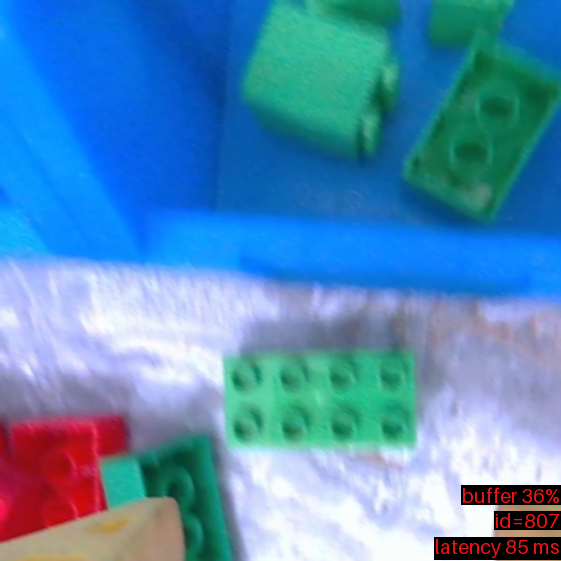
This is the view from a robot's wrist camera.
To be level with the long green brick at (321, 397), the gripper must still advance 7.8 cm.
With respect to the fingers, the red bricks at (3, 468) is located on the left.
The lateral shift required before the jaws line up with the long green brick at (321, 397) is 0.5 cm to the left.
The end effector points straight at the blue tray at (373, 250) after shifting 0.9 cm to the right and 2.9 cm up.
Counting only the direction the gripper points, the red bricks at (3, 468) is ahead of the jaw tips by 6.4 cm.
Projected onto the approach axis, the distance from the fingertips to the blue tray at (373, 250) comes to 6.3 cm.
